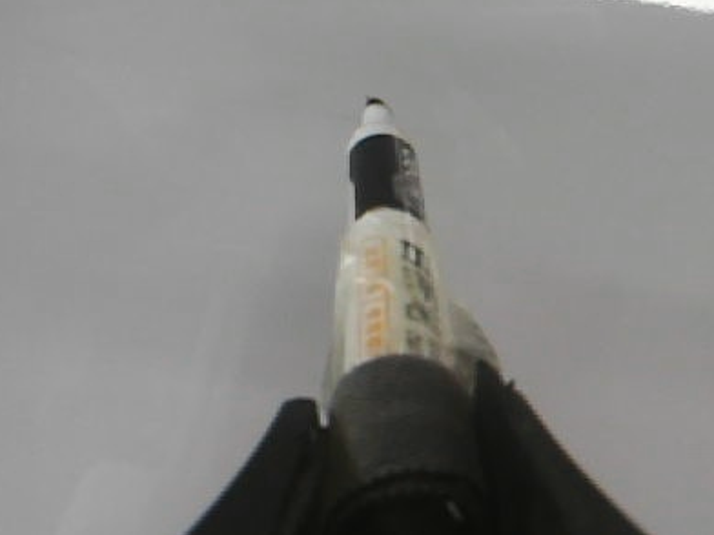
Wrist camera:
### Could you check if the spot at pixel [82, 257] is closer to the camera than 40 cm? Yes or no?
yes

